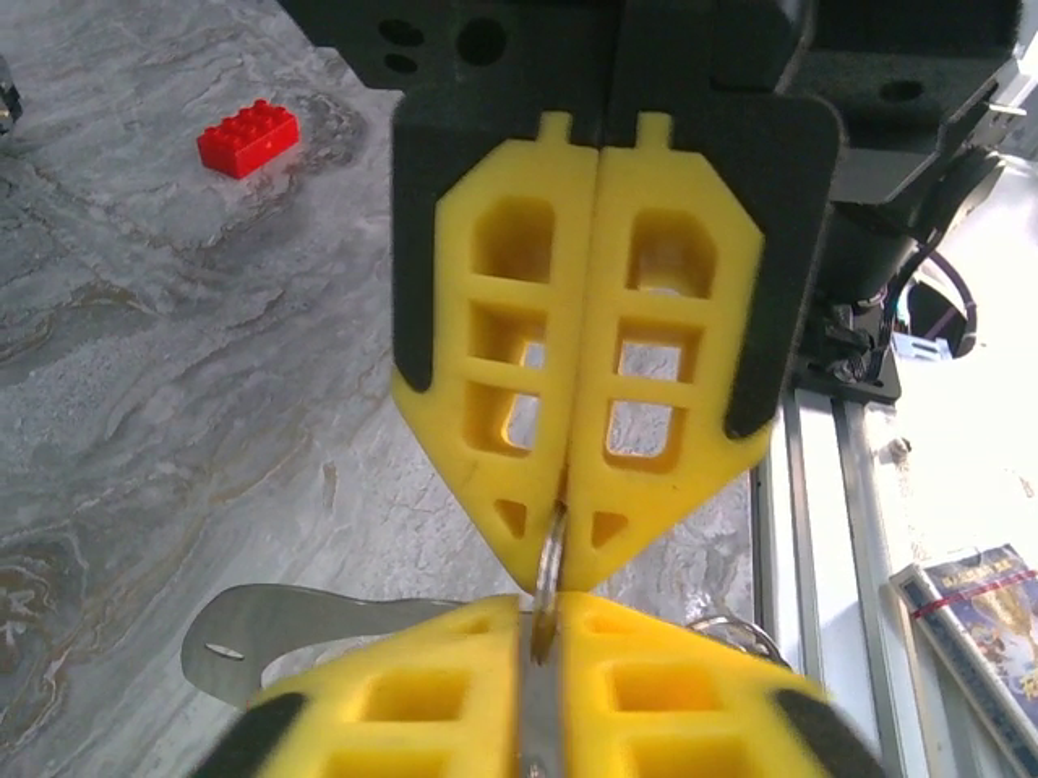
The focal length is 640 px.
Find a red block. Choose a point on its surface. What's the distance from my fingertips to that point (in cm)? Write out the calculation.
Where the fingertips would meet: pixel (535, 629), depth: about 9.3 cm
Red block: pixel (261, 130), depth: about 42.7 cm
Forward = object depth - fingertip depth = 42.7 - 9.3 = 33.4 cm
Right of the fingertips: about -18.1 cm
Down from the fingertips: about -21.1 cm
Straight-line distance = sqrt(forward^2 + right^2 + down^2) = sqrt(33.4^2 + (-18.1)^2 + (-21.1)^2) = 43.5 cm
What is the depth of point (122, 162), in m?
0.413
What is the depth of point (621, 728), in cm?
5.8
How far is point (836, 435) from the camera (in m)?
0.353
